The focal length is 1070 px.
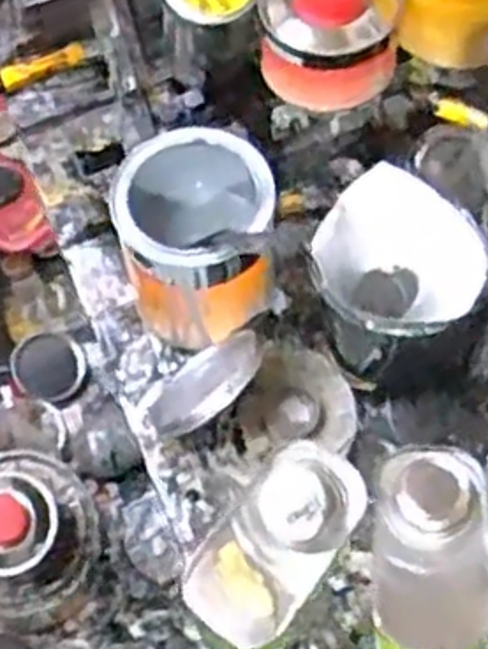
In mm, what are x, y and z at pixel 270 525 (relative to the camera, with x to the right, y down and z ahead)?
(13, 105, 572)

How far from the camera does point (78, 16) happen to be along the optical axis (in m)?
0.907

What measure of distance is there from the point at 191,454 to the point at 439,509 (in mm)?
254

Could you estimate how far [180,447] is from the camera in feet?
2.597

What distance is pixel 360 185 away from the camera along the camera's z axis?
0.779 meters

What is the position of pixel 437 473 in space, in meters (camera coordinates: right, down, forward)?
(0.102, 0.079, 0.582)

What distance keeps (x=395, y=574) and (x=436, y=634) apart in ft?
0.134

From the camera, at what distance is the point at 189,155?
2.645 ft

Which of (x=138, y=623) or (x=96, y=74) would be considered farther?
(x=138, y=623)

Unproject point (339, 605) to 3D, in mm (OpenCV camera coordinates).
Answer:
(64, 192, 751)

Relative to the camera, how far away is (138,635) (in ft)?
4.302

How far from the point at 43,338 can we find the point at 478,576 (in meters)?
1.002

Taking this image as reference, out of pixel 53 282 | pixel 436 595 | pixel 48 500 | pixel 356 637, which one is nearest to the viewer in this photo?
pixel 436 595

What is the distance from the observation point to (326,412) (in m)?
0.781

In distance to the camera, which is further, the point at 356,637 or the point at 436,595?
the point at 356,637

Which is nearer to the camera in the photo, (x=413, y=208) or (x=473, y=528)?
(x=473, y=528)

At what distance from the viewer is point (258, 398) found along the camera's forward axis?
77.8 centimetres

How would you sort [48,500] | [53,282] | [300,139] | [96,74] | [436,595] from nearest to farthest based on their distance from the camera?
1. [436,595]
2. [300,139]
3. [96,74]
4. [48,500]
5. [53,282]

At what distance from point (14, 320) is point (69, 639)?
1.433 ft

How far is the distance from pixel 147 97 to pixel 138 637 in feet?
2.285

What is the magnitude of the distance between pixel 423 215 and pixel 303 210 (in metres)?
0.124

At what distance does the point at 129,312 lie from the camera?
0.850 meters

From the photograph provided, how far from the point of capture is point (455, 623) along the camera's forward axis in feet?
1.785
